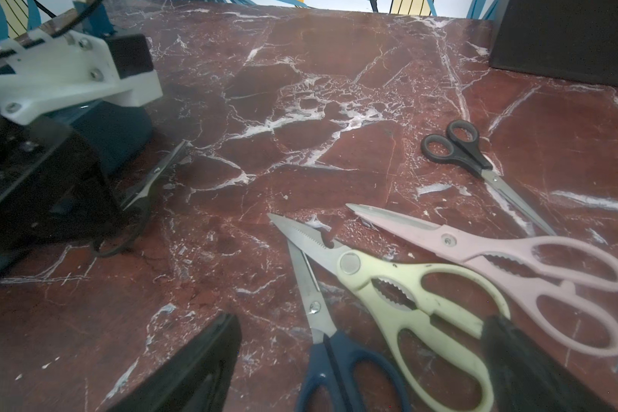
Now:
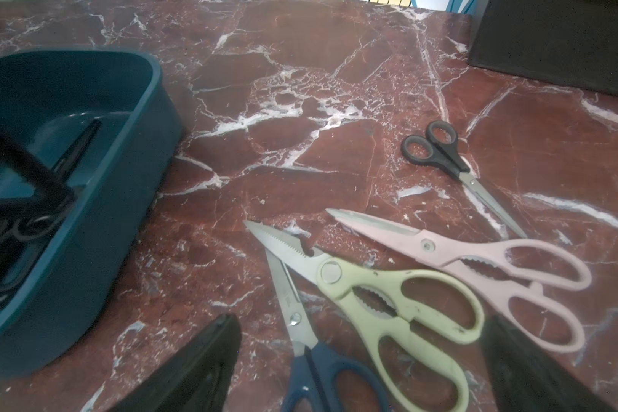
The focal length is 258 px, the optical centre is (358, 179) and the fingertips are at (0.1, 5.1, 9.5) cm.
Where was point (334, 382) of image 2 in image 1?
[352, 372]
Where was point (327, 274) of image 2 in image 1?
[346, 266]
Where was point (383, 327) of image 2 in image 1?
[402, 320]
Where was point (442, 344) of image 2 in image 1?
[465, 340]
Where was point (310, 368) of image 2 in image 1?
[329, 356]
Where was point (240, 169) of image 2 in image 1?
[266, 167]
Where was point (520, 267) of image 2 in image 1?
[549, 265]
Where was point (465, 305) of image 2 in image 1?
[488, 301]
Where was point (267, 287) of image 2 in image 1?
[288, 277]
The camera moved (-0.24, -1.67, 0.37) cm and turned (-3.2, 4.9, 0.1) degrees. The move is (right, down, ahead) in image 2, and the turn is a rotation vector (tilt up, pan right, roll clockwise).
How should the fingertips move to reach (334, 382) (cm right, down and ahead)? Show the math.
Same point in image 1: (352, 372)
Lens distortion: small
Without the rotation = (352, 372) rotated by (3.2, -4.9, -0.1) degrees = (331, 351)
Shift in y = 351 - 382 = -31 px
Pixels from centre = 351 - 179 = 172 px
Depth = (focal length * move down - pixels from centre * move ahead) / shift = (258 * (-1.67) - 172 * 0.37) / (-31) = (-430.86 - 63.64) / (-31) = -494.5 / (-31) = 16.0 cm
Right of the camera ≈ -1.5 cm
Down from the camera ≈ 11.8 cm
Offset = (right, down, depth) - fingertips = (-1.5, 11.8, 16.0) - (0.1, 5.1, 9.5) = (-1.6, 6.7, 6.5) cm
Would closing now pinch that exact spot? no
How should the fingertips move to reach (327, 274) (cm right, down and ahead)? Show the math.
Same point in image 1: (346, 266)
Lens distortion: small
Without the rotation = (346, 266) rotated by (3.2, -4.9, -0.1) degrees = (324, 251)
Shift in y = 251 - 274 = -23 px
Pixels from centre = 251 - 179 = 72 px
Depth = (focal length * move down - pixels from centre * move ahead) / shift = (258 * (-1.67) - 72 * 0.37) / (-23) = (-430.86 - 26.64) / (-23) = -457.5 / (-23) = 19.9 cm
Right of the camera ≈ -2.4 cm
Down from the camera ≈ 6.9 cm
Offset = (right, down, depth) - fingertips = (-2.4, 6.9, 19.9) - (0.1, 5.1, 9.5) = (-2.5, 1.8, 10.4) cm
Would closing now pinch that exact spot? no
